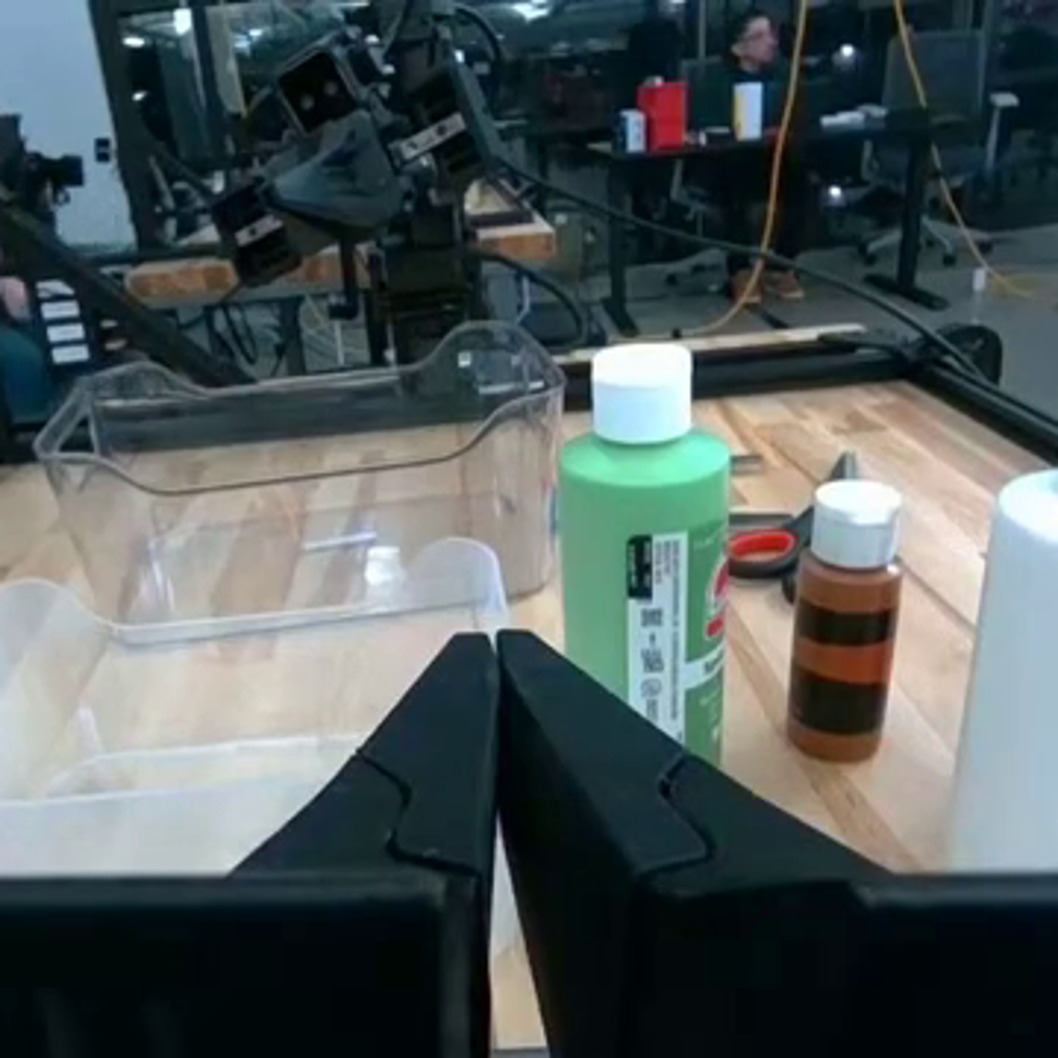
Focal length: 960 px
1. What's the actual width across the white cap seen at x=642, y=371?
2.6 cm
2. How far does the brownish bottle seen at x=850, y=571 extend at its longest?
10.2 cm
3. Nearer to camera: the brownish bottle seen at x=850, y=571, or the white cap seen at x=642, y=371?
the white cap
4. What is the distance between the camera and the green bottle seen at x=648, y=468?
25.6 cm
